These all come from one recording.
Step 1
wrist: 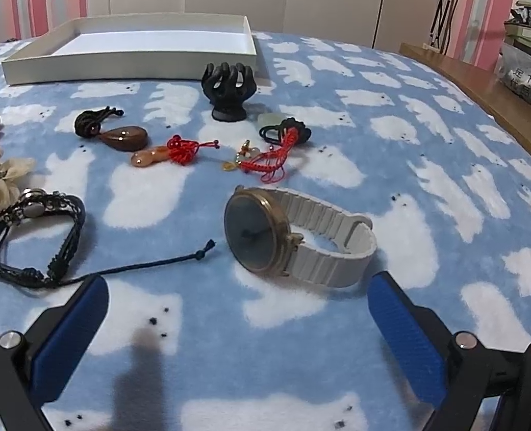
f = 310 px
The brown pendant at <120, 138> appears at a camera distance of 0.21 m.
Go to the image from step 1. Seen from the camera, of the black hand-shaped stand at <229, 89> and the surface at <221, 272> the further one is the black hand-shaped stand at <229, 89>.
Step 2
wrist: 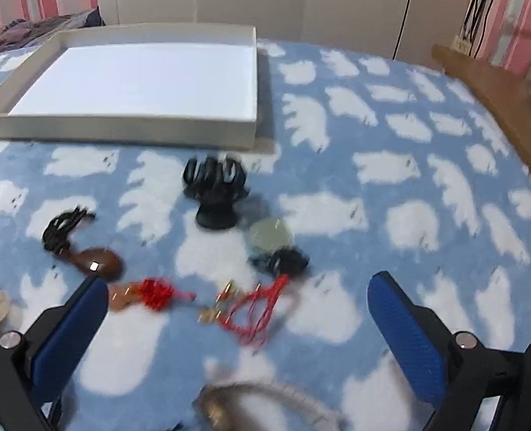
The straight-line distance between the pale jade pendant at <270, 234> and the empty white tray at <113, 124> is 0.17 m.
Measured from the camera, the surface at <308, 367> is 0.18 m away.
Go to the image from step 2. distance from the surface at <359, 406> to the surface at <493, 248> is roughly 0.21 m
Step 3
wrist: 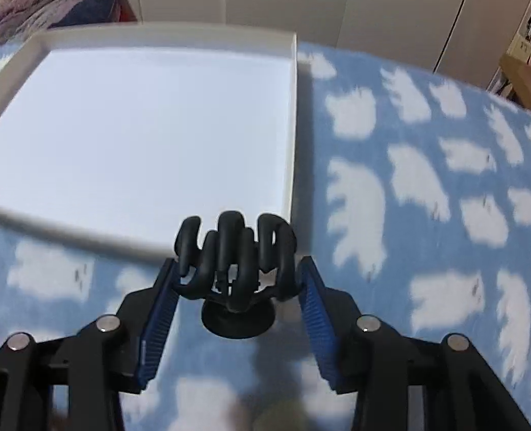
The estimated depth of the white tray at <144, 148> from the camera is 0.24 m.
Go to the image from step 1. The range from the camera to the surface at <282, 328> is 0.14 m.
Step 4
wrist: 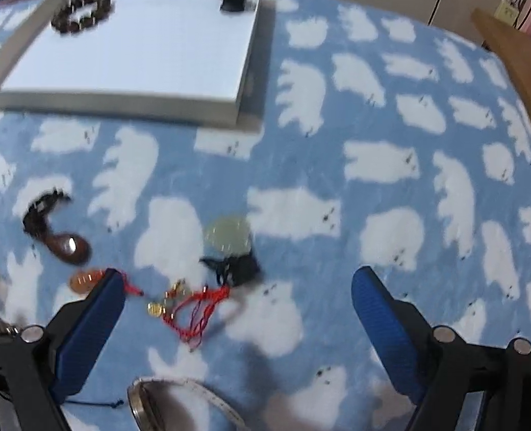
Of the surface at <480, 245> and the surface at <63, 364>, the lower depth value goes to the surface at <63, 364>.
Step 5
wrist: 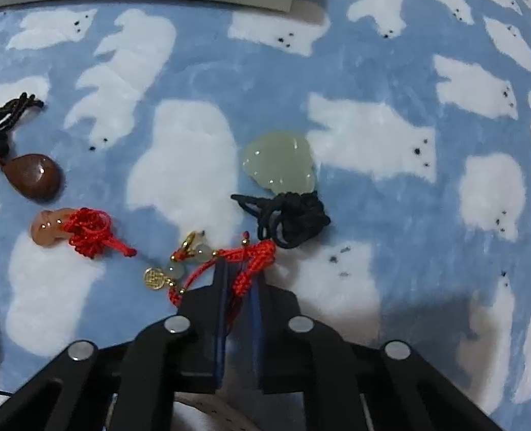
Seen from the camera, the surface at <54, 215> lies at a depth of 0.13 m.
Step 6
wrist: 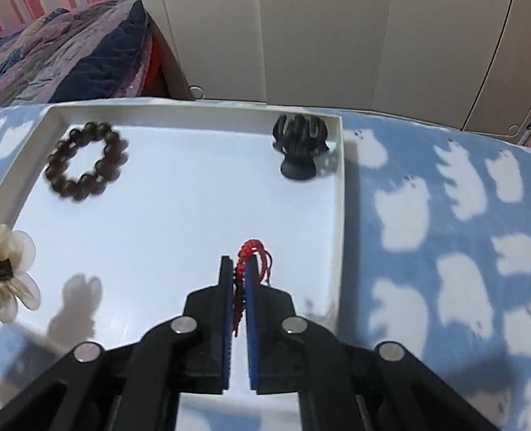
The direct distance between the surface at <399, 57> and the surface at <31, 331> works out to 1.12 m.
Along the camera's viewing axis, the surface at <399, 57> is 0.88 m out.
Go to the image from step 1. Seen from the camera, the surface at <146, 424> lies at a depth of 0.10 m.
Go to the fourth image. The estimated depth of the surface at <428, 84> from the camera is 0.31 m.
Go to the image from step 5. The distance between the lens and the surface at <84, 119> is 0.14 m.
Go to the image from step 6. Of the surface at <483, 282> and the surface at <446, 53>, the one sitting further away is the surface at <446, 53>.
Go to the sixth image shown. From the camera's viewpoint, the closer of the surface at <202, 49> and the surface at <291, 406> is the surface at <291, 406>.
